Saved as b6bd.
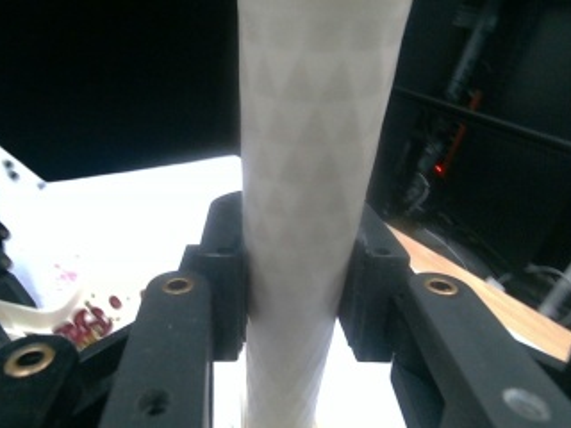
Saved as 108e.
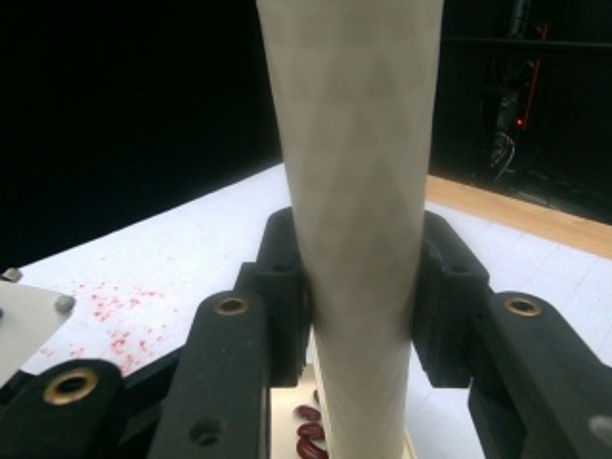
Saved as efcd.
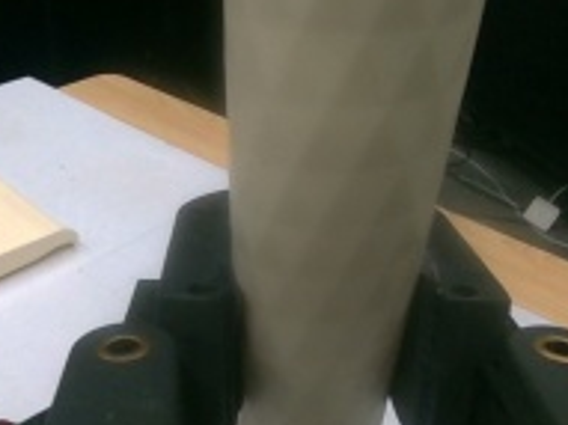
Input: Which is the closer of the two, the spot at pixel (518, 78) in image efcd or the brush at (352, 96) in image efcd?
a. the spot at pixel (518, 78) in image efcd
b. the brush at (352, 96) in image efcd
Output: b
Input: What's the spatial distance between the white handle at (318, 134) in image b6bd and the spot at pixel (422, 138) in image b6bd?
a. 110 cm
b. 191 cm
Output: b
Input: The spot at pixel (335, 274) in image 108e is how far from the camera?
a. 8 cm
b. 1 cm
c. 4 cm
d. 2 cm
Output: a
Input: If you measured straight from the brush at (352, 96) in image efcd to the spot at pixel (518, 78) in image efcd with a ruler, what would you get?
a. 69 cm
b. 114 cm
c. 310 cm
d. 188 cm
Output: d
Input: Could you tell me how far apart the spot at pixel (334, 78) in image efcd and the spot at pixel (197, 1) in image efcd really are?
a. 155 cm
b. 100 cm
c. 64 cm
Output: a
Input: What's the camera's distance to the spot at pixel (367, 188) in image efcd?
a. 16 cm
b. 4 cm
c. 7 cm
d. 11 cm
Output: c
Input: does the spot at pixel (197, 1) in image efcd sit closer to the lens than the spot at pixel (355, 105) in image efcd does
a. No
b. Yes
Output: a
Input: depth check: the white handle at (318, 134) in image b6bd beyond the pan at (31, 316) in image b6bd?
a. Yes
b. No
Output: b
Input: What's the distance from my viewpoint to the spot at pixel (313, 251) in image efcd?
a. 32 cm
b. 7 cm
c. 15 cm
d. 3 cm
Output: b
